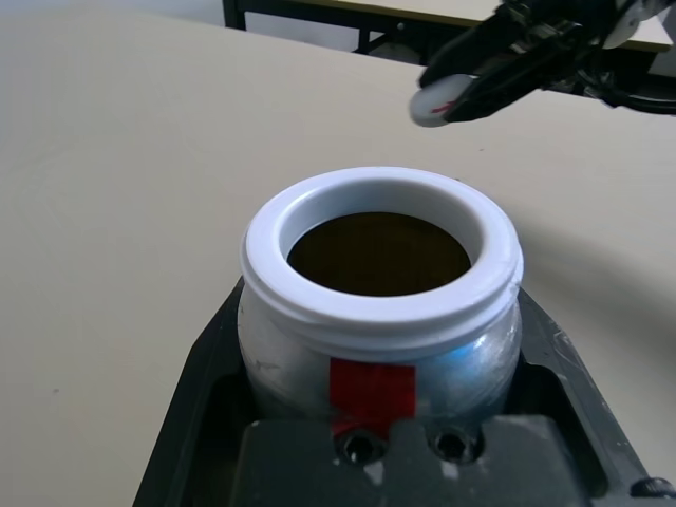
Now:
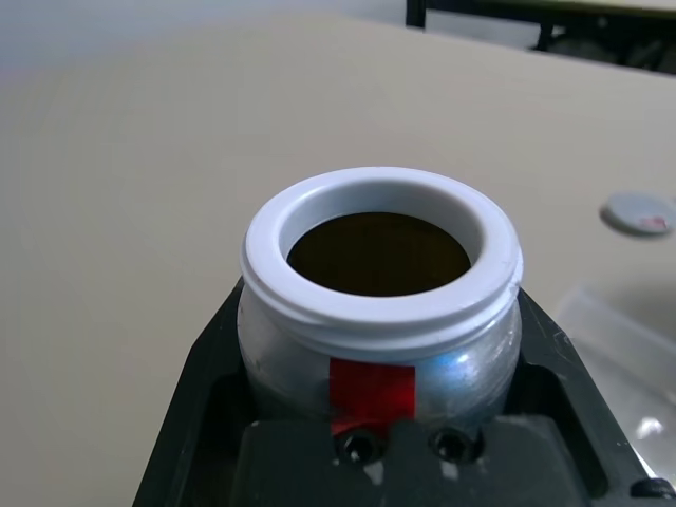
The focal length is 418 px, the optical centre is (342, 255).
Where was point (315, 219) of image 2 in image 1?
moved
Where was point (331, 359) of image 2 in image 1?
on the gripper
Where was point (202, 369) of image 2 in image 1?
on the gripper
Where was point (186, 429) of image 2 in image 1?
on the gripper
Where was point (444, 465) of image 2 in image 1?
on the gripper
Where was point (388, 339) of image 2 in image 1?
moved
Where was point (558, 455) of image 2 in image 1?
on the gripper
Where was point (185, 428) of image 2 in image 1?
on the gripper
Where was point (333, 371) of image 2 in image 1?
on the gripper
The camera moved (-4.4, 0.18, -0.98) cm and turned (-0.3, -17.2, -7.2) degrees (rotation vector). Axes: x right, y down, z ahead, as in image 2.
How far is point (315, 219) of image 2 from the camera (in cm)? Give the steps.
Match in image 1: it moved, so can't triangulate
Depth by eye ~ 9.0 cm
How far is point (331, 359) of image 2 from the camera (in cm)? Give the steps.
Match in image 1: it moves with the camera, so can't triangulate
Depth by eye ~ 6.7 cm
